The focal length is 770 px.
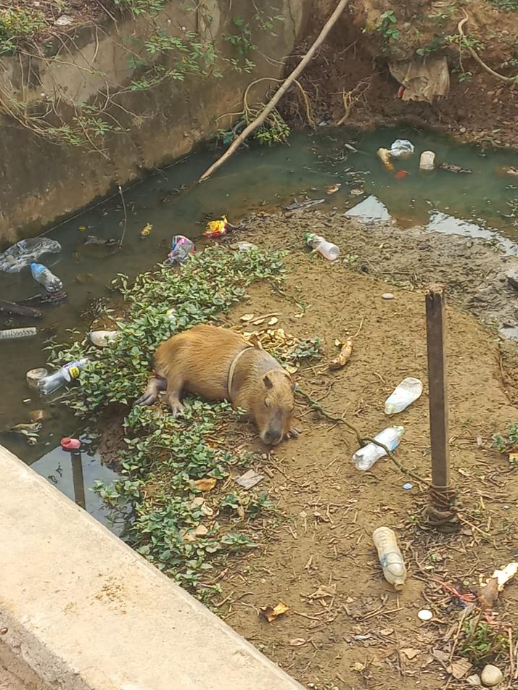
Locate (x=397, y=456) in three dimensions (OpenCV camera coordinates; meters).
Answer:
(0.87, 0.71, 4.83)

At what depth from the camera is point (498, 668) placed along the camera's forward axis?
11.6 feet

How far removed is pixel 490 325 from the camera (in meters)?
6.20

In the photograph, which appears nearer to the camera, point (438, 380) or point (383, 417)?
point (438, 380)

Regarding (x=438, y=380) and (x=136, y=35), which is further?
(x=136, y=35)

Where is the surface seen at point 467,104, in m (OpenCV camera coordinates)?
(2.59, -3.00, 9.53)

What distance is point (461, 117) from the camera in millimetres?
9538

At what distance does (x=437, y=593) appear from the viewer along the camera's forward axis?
3935 mm

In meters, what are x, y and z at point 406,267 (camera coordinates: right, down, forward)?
(1.36, -0.72, 7.07)

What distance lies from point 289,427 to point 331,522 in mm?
866

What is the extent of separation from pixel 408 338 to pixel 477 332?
57cm

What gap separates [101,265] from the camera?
764 centimetres

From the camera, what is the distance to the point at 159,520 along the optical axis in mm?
4534

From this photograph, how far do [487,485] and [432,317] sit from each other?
4.95ft

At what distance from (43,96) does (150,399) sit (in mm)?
3797

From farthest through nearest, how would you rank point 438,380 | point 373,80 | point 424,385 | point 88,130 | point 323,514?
point 373,80 → point 88,130 → point 424,385 → point 323,514 → point 438,380

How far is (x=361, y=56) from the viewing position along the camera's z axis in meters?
10.1

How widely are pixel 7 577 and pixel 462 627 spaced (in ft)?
7.27

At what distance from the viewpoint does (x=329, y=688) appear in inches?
140

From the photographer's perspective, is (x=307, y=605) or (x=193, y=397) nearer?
(x=307, y=605)

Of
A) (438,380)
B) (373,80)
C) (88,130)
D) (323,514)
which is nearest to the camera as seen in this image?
(438,380)

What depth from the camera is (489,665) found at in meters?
3.54

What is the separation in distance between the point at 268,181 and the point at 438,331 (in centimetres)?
575
